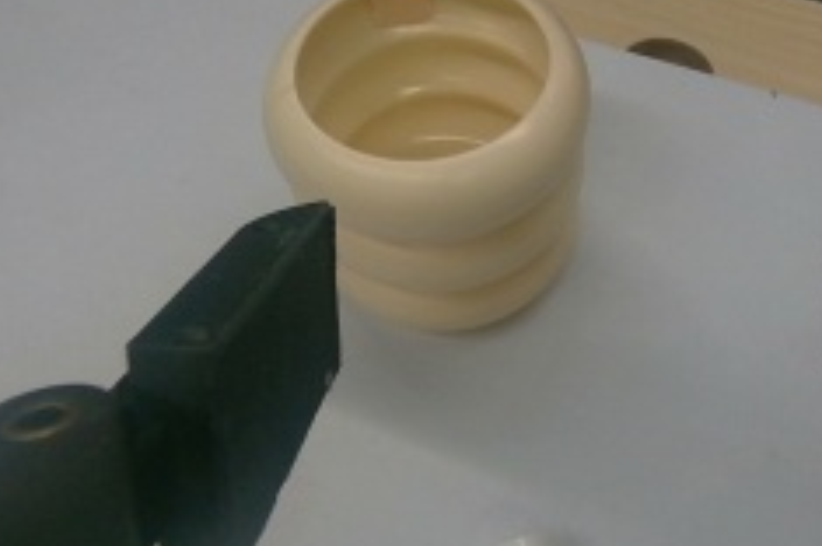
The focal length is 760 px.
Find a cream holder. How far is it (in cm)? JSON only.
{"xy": [428, 92], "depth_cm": 28.2}
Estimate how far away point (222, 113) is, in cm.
34.7
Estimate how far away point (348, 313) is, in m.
0.292
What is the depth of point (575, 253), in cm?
30.4
